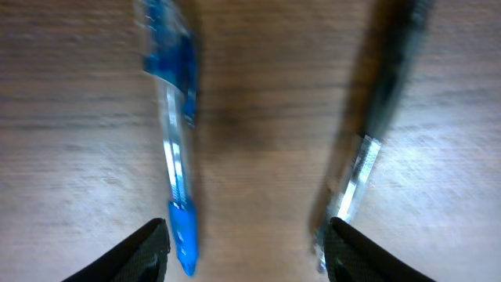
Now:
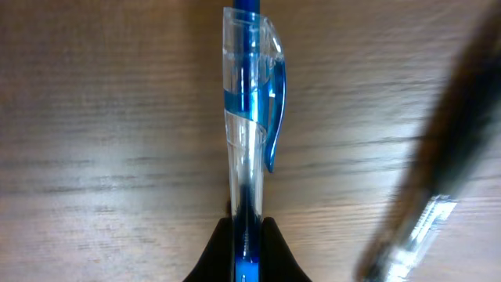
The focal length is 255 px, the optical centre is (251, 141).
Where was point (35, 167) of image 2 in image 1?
[8, 103]
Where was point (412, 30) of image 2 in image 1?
out of view
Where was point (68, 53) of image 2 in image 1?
out of view
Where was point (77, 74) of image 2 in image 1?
[41, 14]
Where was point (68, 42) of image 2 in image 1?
out of view
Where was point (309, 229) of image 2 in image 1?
[259, 174]
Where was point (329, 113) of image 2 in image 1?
[265, 58]
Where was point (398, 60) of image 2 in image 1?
[320, 9]
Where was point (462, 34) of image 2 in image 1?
out of view
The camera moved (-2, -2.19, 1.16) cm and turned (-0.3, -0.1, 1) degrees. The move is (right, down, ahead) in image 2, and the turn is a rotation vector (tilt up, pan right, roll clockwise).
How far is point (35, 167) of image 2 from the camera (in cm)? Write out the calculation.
In image 1: (8, 103)
Lens distortion: small
Corrected for the turn = (8, 103) rotated by (0.3, 0.1, -1) degrees = (8, 106)
Disparity in y = 106 - 167 = -61 px
Pixels from centre = 106 - 141 = -35 px
Depth = (focal length · move down - pixels from centre · move ahead) / disparity = (255 · (-2.19) - (-35) · 1.16) / (-61) = (-558.45 - (-40.6)) / (-61) = -517.85 / (-61) = 8.5 cm
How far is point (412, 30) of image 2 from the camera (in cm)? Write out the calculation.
In image 1: out of view, so can't triangulate
Estimated depth ≈ 6.9 cm
